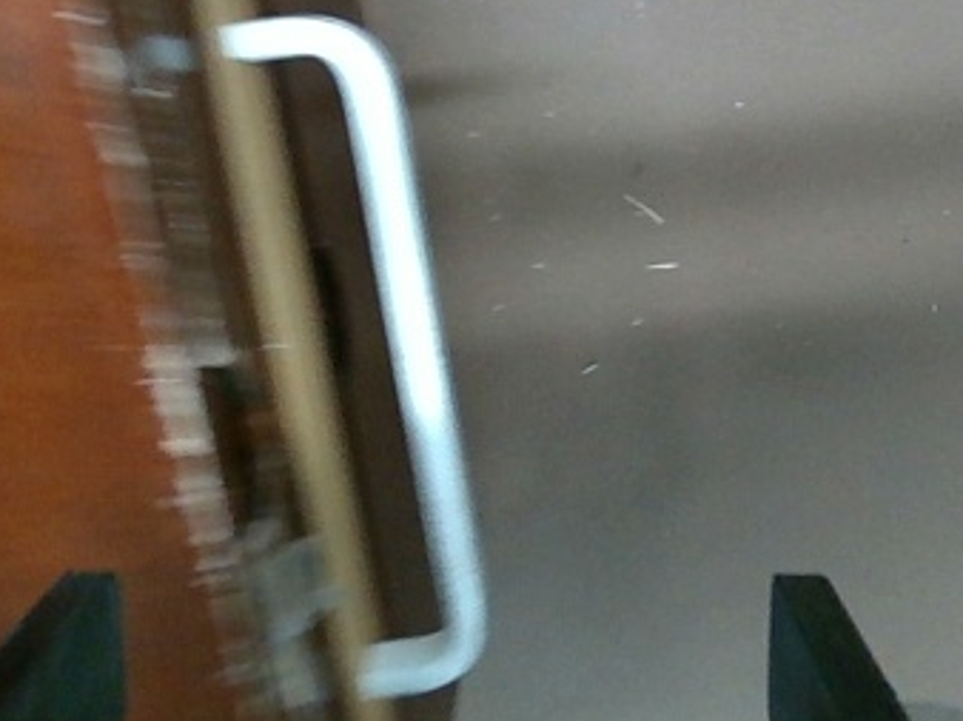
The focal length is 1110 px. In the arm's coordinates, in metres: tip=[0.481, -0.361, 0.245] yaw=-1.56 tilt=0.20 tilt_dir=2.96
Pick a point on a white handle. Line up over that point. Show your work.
White handle: at (403, 665)
Going straight down, the gripper lands at: (513, 179)
Error right in the image: about -0.021 m
Error up in the image: about -0.076 m
Image right, in the arm's axes = (cos(yaw), sin(yaw)) = (cos(-1.56), sin(-1.56)) = (0.011, -1.000)
Image up, in the arm's axes = (-sin(yaw), cos(yaw)) = (1.000, 0.011)
Move = error right * image right + error up * image up = -0.021 * (0.011, -1.000) + (-0.076) * (1.000, 0.011) = (-0.076, 0.020) m
New position = tip + move = (0.481, -0.361) + (-0.076, 0.020) = (0.405, -0.341) m
Distance to move = sqrt((-0.076)^2 + 0.020^2) = 0.079 m
Already lined up (within 0.02 m)? 0.079 >= 0.02, so no
